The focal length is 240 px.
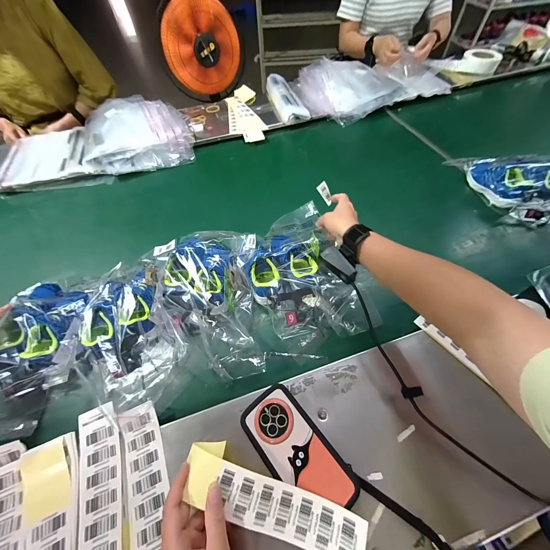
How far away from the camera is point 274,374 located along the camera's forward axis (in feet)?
1.38

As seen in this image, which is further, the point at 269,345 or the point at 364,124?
the point at 364,124

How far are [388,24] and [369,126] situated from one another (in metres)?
0.61

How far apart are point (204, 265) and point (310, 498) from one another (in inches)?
14.90

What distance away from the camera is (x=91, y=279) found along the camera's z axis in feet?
1.63

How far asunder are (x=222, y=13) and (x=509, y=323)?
125.9cm

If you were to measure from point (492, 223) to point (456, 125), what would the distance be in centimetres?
89.2

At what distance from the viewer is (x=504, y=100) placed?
119.3 centimetres

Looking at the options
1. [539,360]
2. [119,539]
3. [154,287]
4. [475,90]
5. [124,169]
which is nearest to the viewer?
[539,360]

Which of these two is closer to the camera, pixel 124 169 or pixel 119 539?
pixel 119 539

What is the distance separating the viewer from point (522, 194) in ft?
1.88

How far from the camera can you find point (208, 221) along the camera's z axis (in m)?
0.83

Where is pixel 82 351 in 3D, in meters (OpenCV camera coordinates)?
(-0.316, 0.125, 0.403)

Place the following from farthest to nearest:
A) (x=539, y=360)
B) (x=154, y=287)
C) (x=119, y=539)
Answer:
(x=154, y=287), (x=119, y=539), (x=539, y=360)

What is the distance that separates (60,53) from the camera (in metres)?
0.81

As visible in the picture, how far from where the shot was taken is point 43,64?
0.81 metres

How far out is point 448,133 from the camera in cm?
121.3

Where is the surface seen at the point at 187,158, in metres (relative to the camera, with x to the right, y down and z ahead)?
(-0.277, -0.372, 0.779)

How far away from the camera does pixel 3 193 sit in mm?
711

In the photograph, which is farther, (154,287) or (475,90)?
(475,90)

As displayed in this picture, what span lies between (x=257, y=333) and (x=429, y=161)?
28.49 inches

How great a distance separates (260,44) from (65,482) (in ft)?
9.40

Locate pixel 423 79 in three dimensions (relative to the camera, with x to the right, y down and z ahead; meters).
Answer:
(0.577, -0.760, 0.952)
